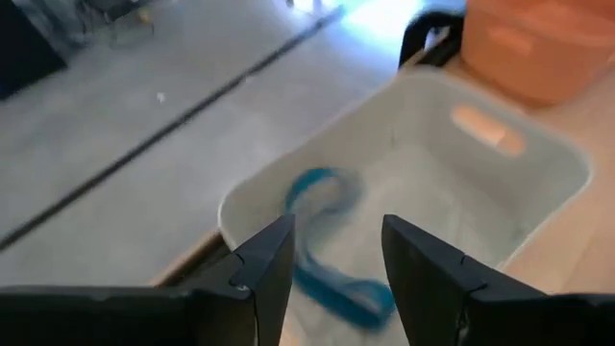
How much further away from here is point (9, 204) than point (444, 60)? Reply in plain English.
It's 1.06 m farther away.
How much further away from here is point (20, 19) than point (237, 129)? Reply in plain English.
It's 0.27 m farther away.
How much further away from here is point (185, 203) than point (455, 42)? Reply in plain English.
It's 0.95 m farther away.
